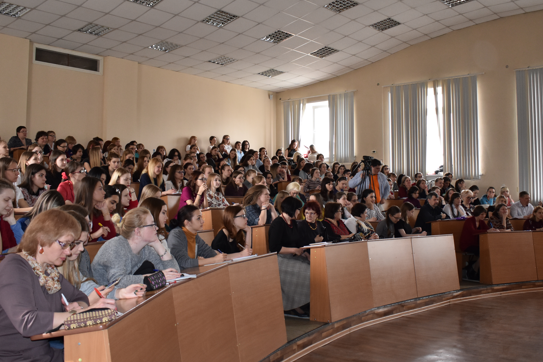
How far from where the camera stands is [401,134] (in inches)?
488

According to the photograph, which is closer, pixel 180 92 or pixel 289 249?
pixel 289 249

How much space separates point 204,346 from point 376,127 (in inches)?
428

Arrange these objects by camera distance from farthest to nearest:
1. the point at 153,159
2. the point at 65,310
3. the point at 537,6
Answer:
the point at 537,6, the point at 153,159, the point at 65,310

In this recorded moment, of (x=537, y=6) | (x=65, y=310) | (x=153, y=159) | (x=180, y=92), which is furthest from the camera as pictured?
(x=180, y=92)

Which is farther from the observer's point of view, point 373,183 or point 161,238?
point 373,183

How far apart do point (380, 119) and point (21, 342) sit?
38.4ft

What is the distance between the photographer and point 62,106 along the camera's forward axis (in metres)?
10.4

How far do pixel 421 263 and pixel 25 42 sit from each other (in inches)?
339

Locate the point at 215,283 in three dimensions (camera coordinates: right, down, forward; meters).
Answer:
(-0.34, 0.63, 3.04)

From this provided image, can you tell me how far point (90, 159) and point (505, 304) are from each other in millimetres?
6103

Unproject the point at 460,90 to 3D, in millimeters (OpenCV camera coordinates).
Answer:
(4489, -2151, 11445)

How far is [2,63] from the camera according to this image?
9410 mm

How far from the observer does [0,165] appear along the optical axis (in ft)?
14.5

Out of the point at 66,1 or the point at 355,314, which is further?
the point at 66,1

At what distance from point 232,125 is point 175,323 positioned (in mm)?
11510

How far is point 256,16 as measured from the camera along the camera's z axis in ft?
30.9

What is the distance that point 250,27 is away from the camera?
32.4 ft

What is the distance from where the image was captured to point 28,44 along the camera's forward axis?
9722 mm

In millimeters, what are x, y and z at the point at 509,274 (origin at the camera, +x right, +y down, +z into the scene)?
(3182, 1242, 6579)

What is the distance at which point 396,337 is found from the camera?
14.4 ft

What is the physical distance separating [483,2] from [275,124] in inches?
276

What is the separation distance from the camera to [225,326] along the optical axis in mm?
3075
